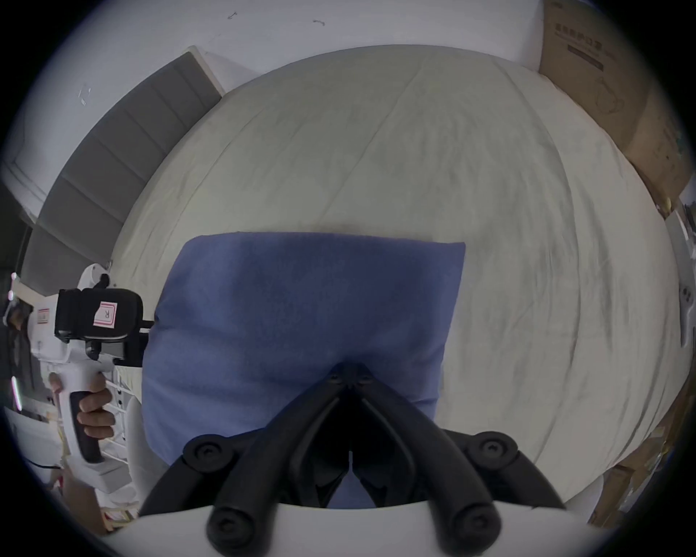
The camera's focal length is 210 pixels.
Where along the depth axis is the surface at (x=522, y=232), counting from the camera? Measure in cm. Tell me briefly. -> The surface at (x=522, y=232) appears at a camera distance of 12.2cm.
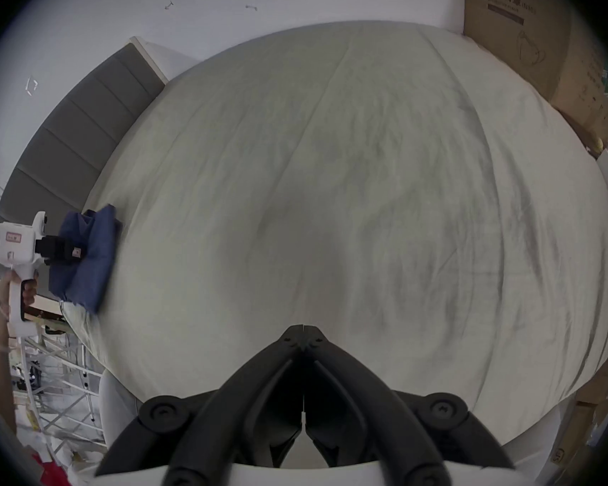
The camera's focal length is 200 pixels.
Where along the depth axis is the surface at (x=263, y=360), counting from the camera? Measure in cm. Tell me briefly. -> The surface at (x=263, y=360) appears at a camera distance of 7.2cm.
